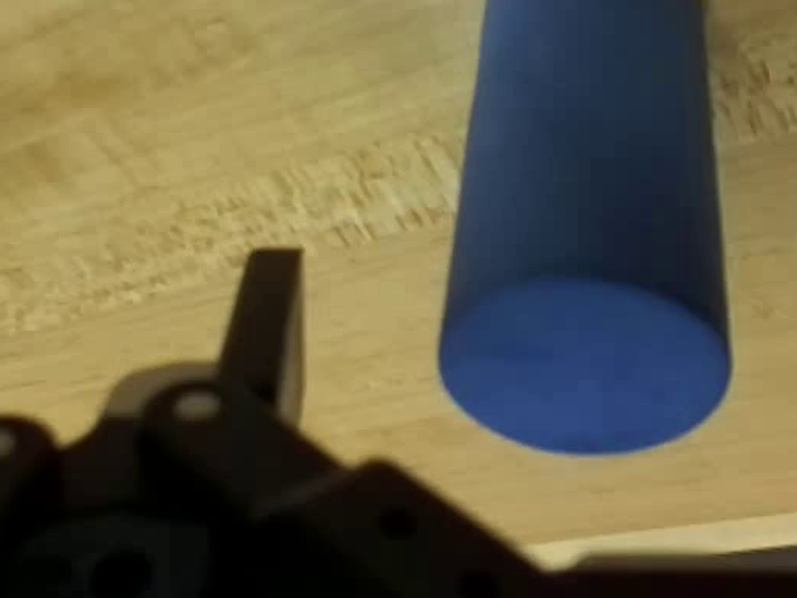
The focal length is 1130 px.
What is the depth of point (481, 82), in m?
0.171
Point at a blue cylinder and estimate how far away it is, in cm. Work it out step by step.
Pixel: (586, 360)
Edges: (461, 192), (717, 192)
Apparent span = 717 - 461 = 256 px
True span ≈ 3.4 cm
Distance from the camera = focal length * true span / apparent span = 1130 * 3.4 / 256 = 15.0 cm
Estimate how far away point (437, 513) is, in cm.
9.1
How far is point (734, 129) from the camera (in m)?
0.208
